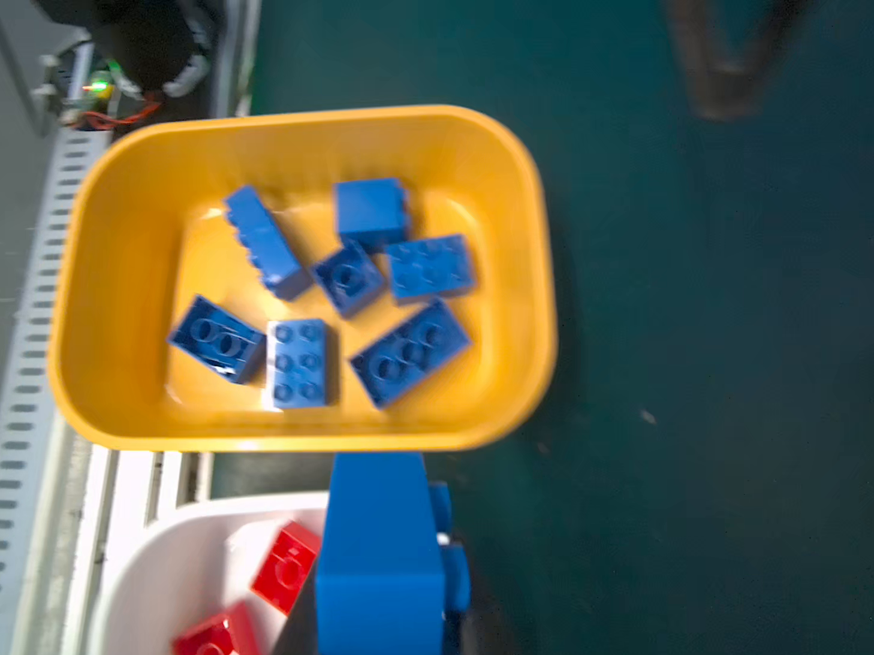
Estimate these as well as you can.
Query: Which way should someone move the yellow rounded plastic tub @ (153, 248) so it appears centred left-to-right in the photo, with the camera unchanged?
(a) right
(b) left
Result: a
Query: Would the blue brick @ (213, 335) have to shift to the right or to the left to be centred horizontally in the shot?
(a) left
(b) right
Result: b
